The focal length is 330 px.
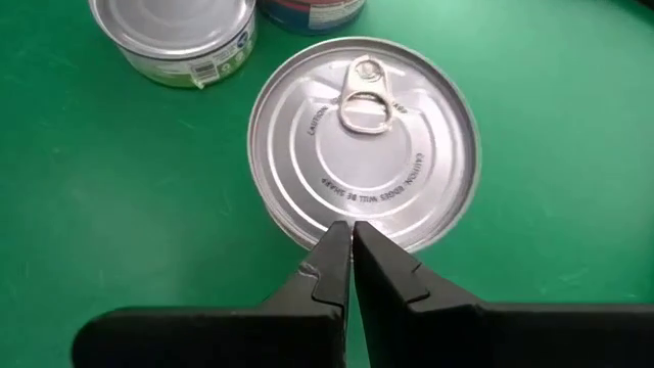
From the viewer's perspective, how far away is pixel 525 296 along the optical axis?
0.621 feet

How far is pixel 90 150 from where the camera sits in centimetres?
18.5

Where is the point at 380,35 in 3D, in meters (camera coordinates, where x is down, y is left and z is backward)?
(-0.099, -0.037, -0.224)

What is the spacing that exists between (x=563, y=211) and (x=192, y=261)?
22.2 cm

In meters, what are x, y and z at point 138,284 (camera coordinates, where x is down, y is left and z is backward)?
(0.053, 0.097, -0.171)

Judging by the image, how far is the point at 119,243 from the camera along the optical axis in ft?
0.57

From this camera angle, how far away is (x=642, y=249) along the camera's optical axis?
0.20m

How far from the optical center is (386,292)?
0.07m

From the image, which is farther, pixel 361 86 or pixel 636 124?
pixel 636 124

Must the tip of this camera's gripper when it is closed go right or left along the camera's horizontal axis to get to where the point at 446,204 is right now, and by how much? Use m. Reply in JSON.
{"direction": "right", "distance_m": 0.034}

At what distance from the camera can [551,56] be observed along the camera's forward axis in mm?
234

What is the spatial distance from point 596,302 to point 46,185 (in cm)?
32.1

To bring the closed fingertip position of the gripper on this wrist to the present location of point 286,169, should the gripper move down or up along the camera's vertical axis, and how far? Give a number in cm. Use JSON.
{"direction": "up", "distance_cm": 2.3}

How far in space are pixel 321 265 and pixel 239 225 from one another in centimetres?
12.0

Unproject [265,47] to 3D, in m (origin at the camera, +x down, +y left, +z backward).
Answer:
(-0.086, 0.039, -0.213)

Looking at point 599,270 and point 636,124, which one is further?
point 636,124

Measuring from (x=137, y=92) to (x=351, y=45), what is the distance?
13.8 centimetres

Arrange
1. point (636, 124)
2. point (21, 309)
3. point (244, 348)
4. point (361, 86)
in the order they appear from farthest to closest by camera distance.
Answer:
point (636, 124) → point (21, 309) → point (361, 86) → point (244, 348)

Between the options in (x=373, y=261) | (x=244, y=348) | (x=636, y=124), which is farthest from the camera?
(x=636, y=124)

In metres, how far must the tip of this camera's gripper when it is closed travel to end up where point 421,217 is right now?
0.03

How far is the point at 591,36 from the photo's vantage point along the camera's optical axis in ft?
0.80

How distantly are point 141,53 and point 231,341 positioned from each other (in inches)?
7.05

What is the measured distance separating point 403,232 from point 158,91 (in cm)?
16.6

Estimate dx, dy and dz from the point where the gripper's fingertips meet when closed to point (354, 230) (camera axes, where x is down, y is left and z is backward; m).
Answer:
(-0.004, 0.002, 0.010)

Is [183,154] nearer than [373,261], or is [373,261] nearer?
[373,261]

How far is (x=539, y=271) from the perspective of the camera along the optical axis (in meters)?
0.19

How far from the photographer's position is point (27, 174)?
179 millimetres
